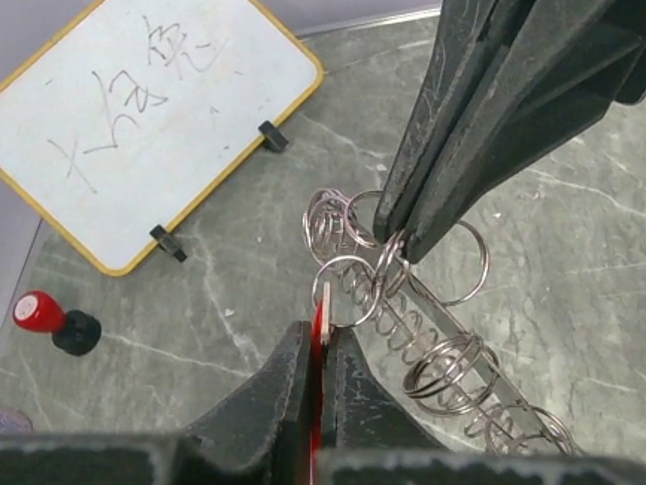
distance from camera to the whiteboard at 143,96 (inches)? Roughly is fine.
23
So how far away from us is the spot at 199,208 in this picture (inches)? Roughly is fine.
24
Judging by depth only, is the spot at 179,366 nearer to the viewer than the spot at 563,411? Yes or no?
no
